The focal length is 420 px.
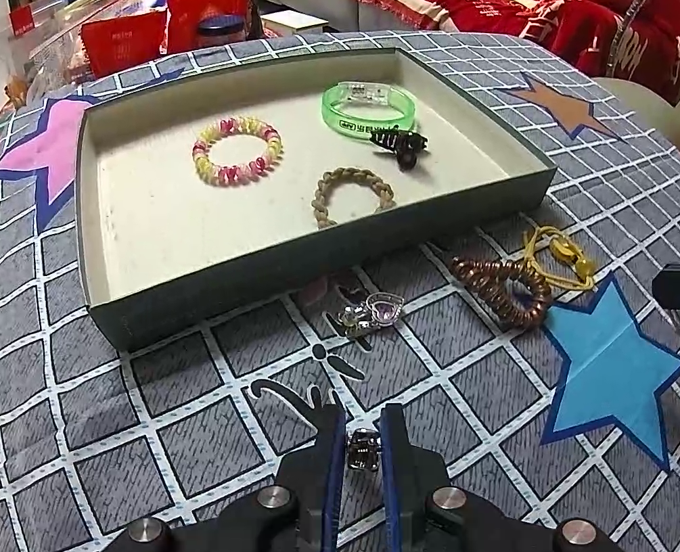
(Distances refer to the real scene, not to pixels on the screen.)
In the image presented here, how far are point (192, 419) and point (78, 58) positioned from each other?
0.807 m

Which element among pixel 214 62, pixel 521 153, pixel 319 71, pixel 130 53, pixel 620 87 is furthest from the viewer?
pixel 620 87

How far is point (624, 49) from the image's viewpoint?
0.871 m

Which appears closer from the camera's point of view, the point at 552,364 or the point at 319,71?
the point at 552,364

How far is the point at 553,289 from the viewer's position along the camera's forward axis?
0.227 meters

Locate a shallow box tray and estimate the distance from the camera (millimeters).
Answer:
(237,279), 186 millimeters

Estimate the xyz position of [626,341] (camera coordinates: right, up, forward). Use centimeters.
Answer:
(17.2, -3.7, 20.7)

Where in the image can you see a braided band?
[352, 196]

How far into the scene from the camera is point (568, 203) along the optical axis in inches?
11.21

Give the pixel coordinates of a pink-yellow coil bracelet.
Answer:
[237, 149]

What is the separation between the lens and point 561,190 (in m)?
0.294

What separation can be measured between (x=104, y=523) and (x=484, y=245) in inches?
9.82

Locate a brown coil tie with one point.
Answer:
(502, 287)

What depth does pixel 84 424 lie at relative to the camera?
0.155 meters

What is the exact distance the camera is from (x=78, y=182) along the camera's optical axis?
0.215 metres

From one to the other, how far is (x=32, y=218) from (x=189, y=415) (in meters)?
0.197

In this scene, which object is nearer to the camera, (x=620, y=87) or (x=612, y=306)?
(x=612, y=306)

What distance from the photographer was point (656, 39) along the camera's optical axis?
3.015 ft

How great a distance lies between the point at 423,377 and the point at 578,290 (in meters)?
0.112

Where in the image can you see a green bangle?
(369, 107)

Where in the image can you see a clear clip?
[369, 314]

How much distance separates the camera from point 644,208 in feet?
0.983

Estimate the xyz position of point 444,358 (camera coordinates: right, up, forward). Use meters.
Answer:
(0.050, -0.039, 0.193)
